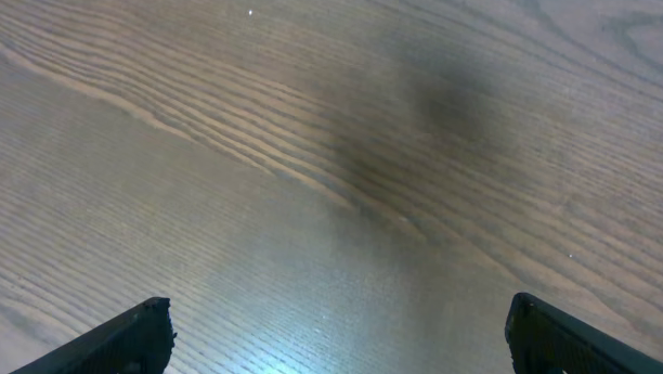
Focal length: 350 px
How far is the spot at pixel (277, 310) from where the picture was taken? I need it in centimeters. Approximately 27.4 centimeters
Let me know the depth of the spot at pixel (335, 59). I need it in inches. Approximately 12.8 inches
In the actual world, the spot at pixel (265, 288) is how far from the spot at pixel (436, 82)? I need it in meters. Approximately 0.229 meters
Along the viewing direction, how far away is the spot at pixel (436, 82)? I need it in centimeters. Approximately 31.4 centimeters
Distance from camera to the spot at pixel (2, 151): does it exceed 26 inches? No
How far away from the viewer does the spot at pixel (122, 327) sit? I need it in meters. Approximately 0.075 meters
